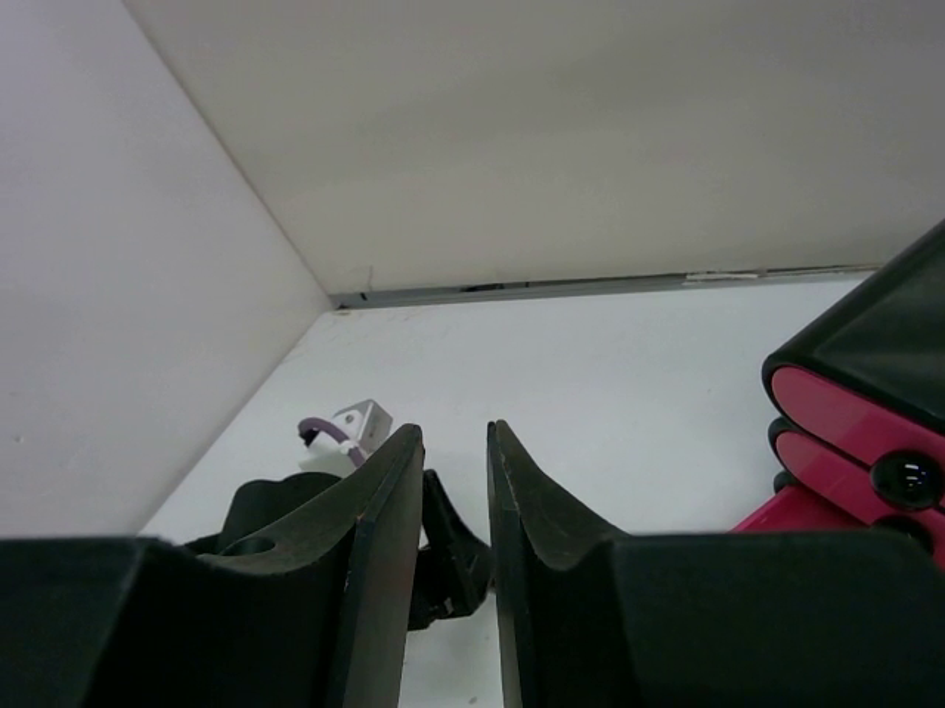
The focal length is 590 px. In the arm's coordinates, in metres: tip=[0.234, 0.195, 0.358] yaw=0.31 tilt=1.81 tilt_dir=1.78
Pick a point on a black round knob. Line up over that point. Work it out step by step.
Black round knob: pixel (907, 480)
Spot straight below the gripper: below the image
Error right in the image ≈ 0.151 m
Error up in the image ≈ 0.075 m
Image right, in the arm's axes = (cos(yaw), sin(yaw)) = (cos(0.31), sin(0.31)) = (0.952, 0.305)
Image up, in the arm's axes = (-sin(yaw), cos(yaw)) = (-0.305, 0.952)
Move = error right × image right + error up × image up = 0.151 × (0.952, 0.305) + 0.075 × (-0.305, 0.952) = (0.121, 0.117) m
Goal = tip + move = (0.234, 0.195) + (0.121, 0.117) = (0.355, 0.312) m
Distance to move = √(0.121² + 0.117²) = 0.168 m
Already lined up (within 0.02 m)? 0.168 ≥ 0.02, so no
